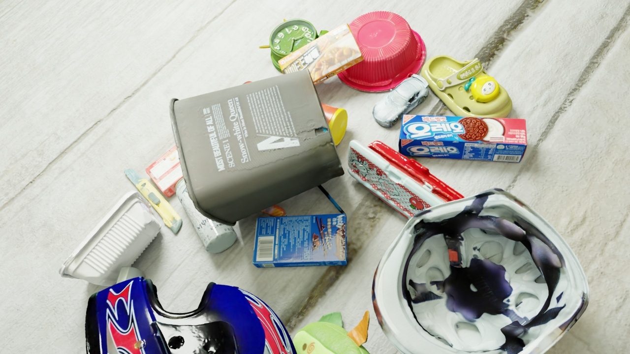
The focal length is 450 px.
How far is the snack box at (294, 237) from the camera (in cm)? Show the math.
Endpoints: (254, 242), (346, 239)
Real size ≈ 15.6 cm
Size in pixels = √((346 - 254)² + (242 - 239)²) = 92 px
Distance from the camera = focal length × real size / size in pixels = 450 × 15.6 / 92 = 76.3 cm
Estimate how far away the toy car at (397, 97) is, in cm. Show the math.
Endpoints: (375, 120), (426, 80)
Real size ≈ 12.3 cm
Size in pixels = √((426 - 375)² + (120 - 80)²) = 65 px
Distance from the camera = focal length × real size / size in pixels = 450 × 12.3 / 65 = 85.2 cm
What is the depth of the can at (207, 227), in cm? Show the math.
Endpoints: (182, 178), (222, 251)
Real size ≈ 14.9 cm
Size in pixels = √((222 - 182)² + (251 - 178)²) = 83 px
Distance from the camera = focal length × real size / size in pixels = 450 × 14.9 / 83 = 80.8 cm
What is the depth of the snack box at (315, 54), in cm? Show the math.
Endpoints: (283, 73), (353, 35)
Real size ≈ 15.4 cm
Size in pixels = √((353 - 283)² + (73 - 35)²) = 80 px
Distance from the camera = focal length × real size / size in pixels = 450 × 15.4 / 80 = 86.6 cm
